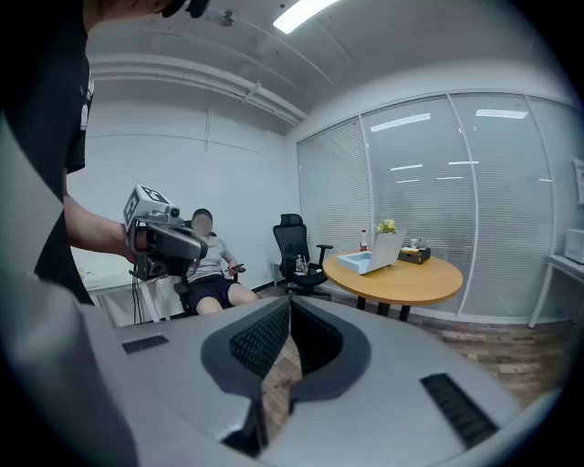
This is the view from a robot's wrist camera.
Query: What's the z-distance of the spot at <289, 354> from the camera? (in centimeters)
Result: It's roughly 92.0 cm from the lens.
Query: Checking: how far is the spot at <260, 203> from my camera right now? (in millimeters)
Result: 1939 mm from the camera.
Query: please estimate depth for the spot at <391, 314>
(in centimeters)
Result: It's 118.6 cm away.
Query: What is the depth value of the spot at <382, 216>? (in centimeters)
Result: The camera is 135.6 cm from the spot at <382, 216>.
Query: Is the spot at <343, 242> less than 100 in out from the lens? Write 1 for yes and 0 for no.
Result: 1
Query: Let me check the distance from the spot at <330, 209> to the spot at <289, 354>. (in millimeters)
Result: 1696 mm or so.
